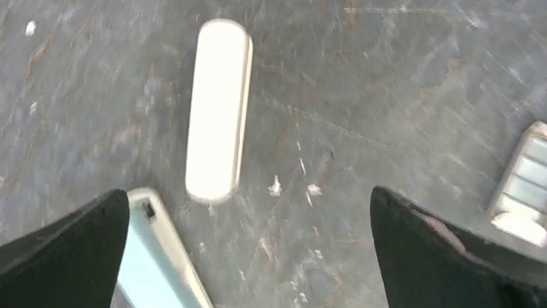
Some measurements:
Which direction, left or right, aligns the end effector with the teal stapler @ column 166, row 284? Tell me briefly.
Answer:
Pretty sure it's left.
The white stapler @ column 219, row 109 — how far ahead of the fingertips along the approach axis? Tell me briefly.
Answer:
Roughly 8.6 centimeters.
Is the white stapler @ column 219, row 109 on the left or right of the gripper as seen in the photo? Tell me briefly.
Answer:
That's left.
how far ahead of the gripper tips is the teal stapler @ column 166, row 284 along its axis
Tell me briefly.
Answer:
Approx. 1.1 centimeters.
